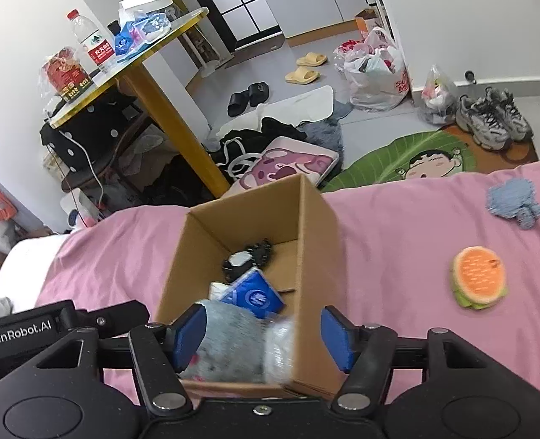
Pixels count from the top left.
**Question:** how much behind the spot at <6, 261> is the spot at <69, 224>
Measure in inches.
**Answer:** Just about 9.2 in.

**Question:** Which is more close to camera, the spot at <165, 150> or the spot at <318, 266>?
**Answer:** The closer one is the spot at <318, 266>.

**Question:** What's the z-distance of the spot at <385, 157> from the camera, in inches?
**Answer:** I'd estimate 40.8 in.

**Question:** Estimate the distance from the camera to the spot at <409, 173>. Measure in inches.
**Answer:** That's 37.1 in.

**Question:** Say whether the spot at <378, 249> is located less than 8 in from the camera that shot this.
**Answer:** No.

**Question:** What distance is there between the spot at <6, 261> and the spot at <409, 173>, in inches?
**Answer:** Best guess: 60.0 in.

